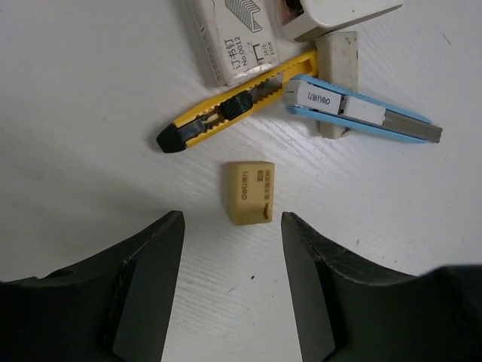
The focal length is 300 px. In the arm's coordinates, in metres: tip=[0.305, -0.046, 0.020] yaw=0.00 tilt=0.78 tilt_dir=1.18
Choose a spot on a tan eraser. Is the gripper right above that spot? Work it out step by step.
Tan eraser: at (251, 179)
Going straight down, the gripper lands at: (224, 211)
Error right in the picture ≈ 0.013 m
Error up in the picture ≈ 0.018 m
Picture right, in the arm's axes = (cos(yaw), sin(yaw)) = (cos(0.00), sin(0.00)) = (1.000, 0.000)
Picture up, in the arm's axes = (-sin(yaw), cos(yaw)) = (0.000, 1.000)
Move = error right * picture right + error up * picture up = 0.013 * (1.000, 0.000) + 0.018 * (0.000, 1.000) = (0.013, 0.018) m
Goal = tip + move = (0.305, -0.046) + (0.013, 0.018) = (0.318, -0.028) m
Distance to move = sqrt(0.013^2 + 0.018^2) = 0.022 m
Lined up (within 0.02 m)? 0.022 >= 0.02, so no
